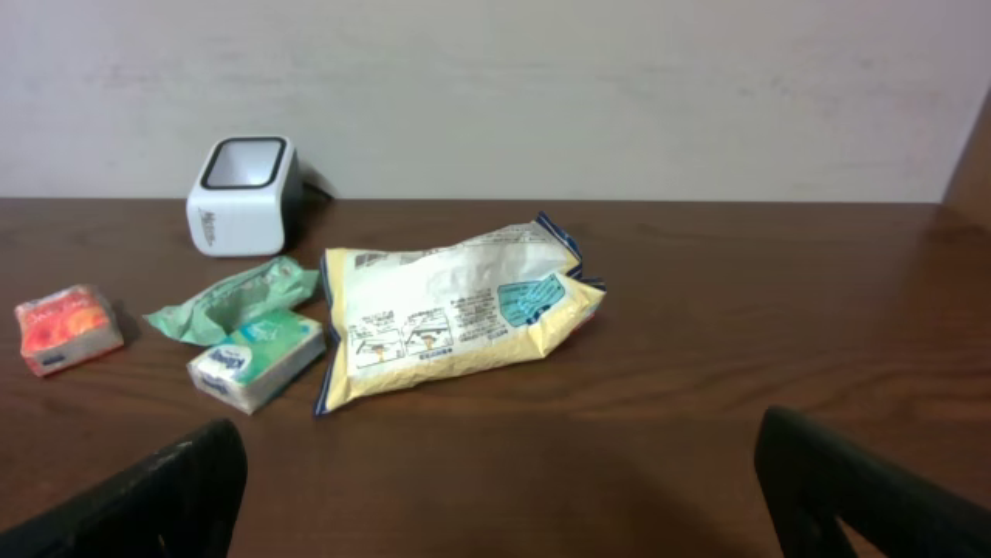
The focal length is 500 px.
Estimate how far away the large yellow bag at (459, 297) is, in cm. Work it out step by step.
Physical size ≈ 17.9 cm
Edges: (332, 330), (581, 266)
Size in the image = √((581 - 332)² + (330 - 266)²) = 257 px
Depth = focal length · physical size / size in the image = 500 · 17.9 / 257 = 34.8 cm
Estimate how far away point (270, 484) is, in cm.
27.2
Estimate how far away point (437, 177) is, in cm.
59.2
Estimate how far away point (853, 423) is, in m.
0.31
